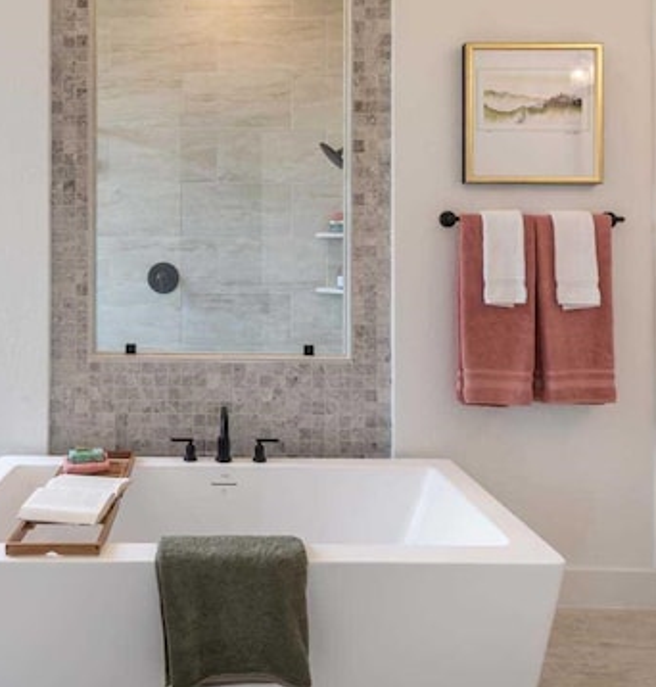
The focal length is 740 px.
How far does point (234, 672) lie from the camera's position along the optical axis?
5.86 feet

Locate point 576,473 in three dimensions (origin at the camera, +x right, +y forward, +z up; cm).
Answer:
(82, 276, -41)

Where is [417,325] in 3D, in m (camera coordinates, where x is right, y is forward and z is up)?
(0.29, 2.60, 0.07)

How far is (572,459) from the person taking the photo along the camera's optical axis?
275 cm

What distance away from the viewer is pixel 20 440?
8.14 feet

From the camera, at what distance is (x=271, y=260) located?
2.61 meters

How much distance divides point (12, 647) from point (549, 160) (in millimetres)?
2130

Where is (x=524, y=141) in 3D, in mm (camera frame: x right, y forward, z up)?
(650, 2532, 687)

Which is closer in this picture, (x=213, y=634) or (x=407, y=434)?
(x=213, y=634)

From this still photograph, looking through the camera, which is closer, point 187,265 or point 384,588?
point 384,588

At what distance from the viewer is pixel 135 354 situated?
2550mm

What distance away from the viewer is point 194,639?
1751 mm

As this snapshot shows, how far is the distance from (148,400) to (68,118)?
1012mm

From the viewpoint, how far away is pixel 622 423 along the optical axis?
2.76 m

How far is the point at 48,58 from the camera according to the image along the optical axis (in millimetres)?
2295

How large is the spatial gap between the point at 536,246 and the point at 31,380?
1.75 meters

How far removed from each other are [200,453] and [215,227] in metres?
0.78

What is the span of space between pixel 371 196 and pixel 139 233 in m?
0.82

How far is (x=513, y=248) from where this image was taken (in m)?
2.50

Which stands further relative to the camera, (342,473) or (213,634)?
(342,473)

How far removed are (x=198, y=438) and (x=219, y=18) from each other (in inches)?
58.2
